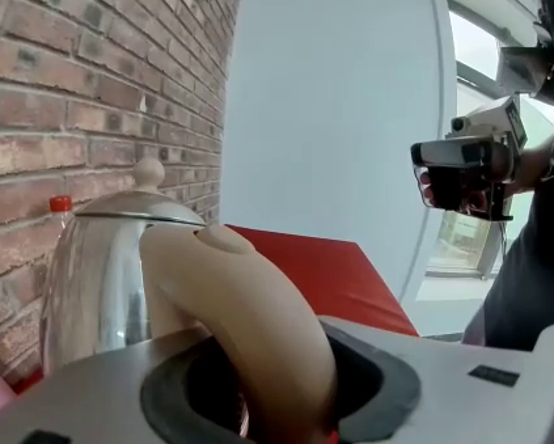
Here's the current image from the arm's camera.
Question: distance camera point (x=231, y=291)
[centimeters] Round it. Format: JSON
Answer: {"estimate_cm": 7}

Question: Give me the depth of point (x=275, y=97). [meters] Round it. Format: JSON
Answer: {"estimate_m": 0.79}

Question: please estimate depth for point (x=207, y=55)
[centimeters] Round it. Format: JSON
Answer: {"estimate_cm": 55}

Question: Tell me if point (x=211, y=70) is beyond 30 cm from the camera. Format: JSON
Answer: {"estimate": true}

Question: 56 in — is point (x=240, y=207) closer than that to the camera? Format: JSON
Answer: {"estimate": true}

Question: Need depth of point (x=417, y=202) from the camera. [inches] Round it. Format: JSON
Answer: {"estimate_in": 34}

